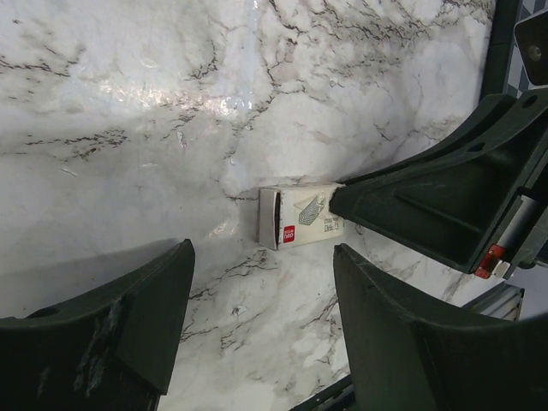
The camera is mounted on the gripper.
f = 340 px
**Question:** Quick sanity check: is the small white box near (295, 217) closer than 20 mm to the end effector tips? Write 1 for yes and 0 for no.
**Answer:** 0

